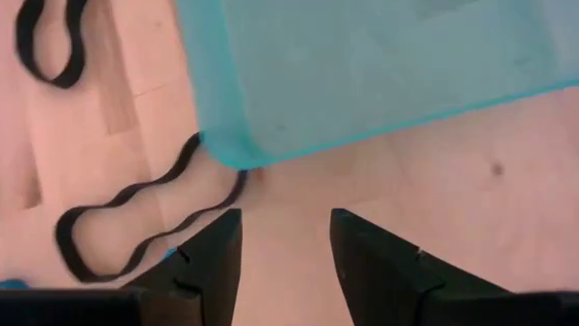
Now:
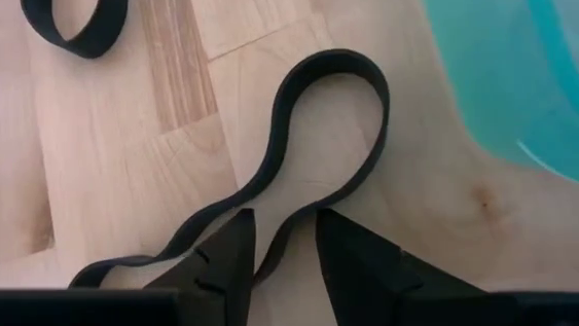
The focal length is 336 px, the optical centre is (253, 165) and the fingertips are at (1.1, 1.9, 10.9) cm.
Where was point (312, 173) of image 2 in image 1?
[199, 182]
